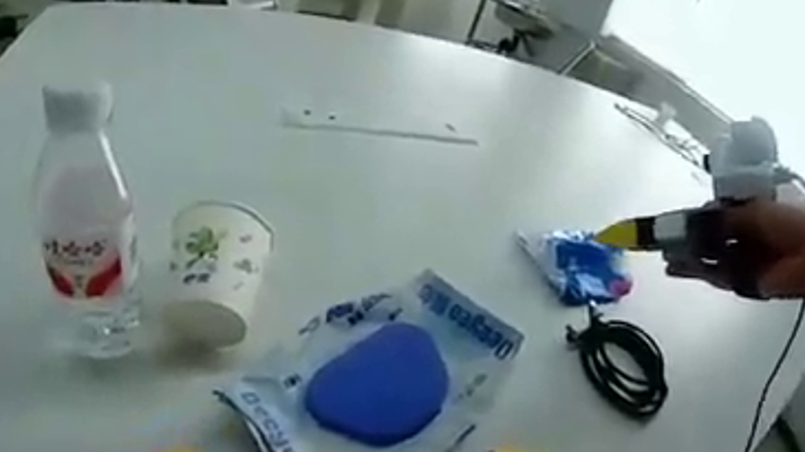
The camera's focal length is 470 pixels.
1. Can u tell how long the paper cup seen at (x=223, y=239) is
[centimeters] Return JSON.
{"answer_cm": 9.2}
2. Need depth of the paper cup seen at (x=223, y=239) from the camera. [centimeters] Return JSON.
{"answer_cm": 28.6}
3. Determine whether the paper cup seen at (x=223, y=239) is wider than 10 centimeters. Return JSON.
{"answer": false}
